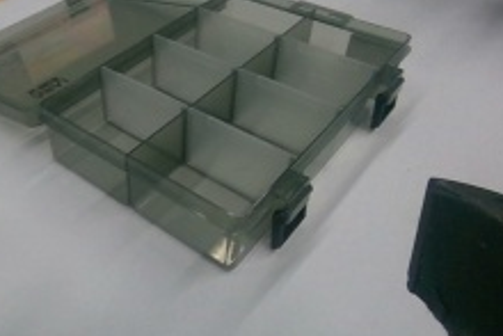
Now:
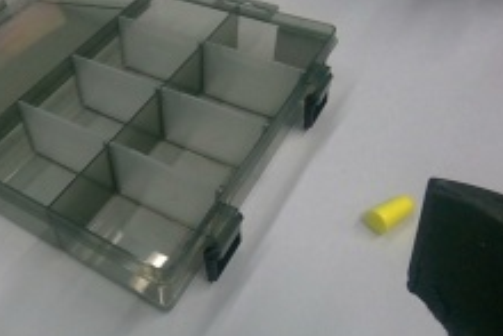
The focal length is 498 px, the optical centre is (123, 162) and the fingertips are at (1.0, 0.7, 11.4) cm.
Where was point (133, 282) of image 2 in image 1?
[200, 236]
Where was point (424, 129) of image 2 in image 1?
[492, 140]
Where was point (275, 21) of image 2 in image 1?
[349, 28]
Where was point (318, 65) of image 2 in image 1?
[391, 67]
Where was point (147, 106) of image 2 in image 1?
[222, 85]
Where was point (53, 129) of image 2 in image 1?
[132, 94]
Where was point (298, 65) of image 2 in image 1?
[372, 62]
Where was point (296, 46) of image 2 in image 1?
[368, 51]
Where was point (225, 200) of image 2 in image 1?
[297, 168]
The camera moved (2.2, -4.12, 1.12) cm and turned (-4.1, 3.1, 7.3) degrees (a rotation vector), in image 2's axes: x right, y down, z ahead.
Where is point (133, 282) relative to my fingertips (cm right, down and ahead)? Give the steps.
In image 1: (200, 236)
Lens distortion: small
Without the rotation = (200, 236) rotated by (4.1, -3.1, -7.3) degrees = (179, 191)
Parallax in y = 191 - 282 = -91 px
Pixels from centre = 191 - 162 = 29 px
Depth = (focal length * move down - pixels from centre * move ahead) / parallax = (498 * (-4.12) - 29 * 1.12) / (-91) = (-2051.76 - 32.48) / (-91) = -2084.24 / (-91) = 22.9 cm
Right of the camera = (x - centre x) * depth / focal length = (133 - 123) * 22.9 / 498 = 0.5 cm
Down from the camera = (y - centre y) * depth / focal length = (282 - 162) * 22.9 / 498 = 5.5 cm
Offset = (right, down, depth) - fingertips = (0.5, 5.5, 22.9) - (1.0, 0.7, 11.4) = (-0.5, 4.8, 11.5) cm
Would closing now pinch that exact spot? no
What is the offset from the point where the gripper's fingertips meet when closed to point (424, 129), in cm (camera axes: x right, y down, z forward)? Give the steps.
In image 1: (492, 140)
Lens distortion: small
Without the rotation = (492, 140) rotated by (4.1, -3.1, -7.3) degrees = (447, 62)
Parallax in y = 62 - 129 = -67 px
Pixels from centre = 62 - 162 = -100 px
Depth = (focal length * move down - pixels from centre * move ahead) / parallax = (498 * (-4.12) - (-100) * 1.12) / (-67) = (-2051.76 - (-112)) / (-67) = -1939.76 / (-67) = 29.0 cm
Right of the camera ≈ 17.7 cm
Down from the camera ≈ -2.0 cm
Offset = (right, down, depth) - fingertips = (17.7, -2.0, 29.0) - (1.0, 0.7, 11.4) = (16.7, -2.7, 17.6) cm
Would closing now pinch that exact spot? no
